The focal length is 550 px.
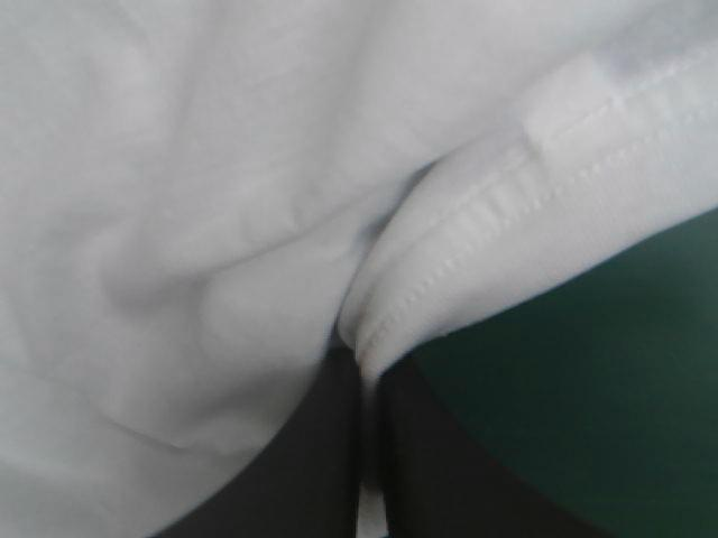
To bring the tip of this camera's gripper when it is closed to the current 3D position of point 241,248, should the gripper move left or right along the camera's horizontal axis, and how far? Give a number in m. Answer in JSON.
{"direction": "left", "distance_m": 0.024}

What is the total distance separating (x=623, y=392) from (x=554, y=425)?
15 mm

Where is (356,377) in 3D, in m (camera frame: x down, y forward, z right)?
(0.025, 0.104, 0.000)

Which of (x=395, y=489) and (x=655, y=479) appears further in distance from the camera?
(x=655, y=479)

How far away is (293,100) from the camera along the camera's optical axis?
0.316 ft

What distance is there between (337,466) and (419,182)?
0.172 ft

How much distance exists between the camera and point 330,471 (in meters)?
0.075

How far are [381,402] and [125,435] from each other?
0.070 meters

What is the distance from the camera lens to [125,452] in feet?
0.442

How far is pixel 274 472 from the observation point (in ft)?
0.243

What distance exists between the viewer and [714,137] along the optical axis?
0.303ft

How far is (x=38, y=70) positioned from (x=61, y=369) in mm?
66

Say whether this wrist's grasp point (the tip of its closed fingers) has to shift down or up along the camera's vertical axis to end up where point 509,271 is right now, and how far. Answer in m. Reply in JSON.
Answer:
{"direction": "up", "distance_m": 0.027}

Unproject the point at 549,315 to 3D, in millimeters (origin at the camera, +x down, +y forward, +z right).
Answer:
(14, 108, 37)

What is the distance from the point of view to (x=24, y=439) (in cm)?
13.3

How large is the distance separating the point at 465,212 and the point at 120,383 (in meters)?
0.087

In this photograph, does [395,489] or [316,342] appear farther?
[316,342]

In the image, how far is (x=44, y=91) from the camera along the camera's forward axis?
10.1 cm

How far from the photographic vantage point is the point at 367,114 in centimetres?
9.0

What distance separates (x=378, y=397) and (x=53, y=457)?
0.086m

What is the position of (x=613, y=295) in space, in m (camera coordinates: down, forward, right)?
(0.010, 0.105, 0.048)

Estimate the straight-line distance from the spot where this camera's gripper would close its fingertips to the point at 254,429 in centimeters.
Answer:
2.8

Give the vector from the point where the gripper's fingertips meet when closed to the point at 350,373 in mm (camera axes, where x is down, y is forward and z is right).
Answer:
(-7, -18, -3)

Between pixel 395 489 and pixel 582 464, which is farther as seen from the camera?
pixel 582 464

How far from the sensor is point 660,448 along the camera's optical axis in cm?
11.4
